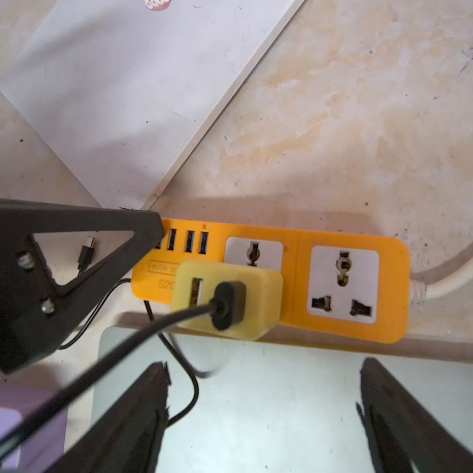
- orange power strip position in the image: [292, 282]
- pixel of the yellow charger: [263, 301]
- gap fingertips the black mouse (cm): Not visible.
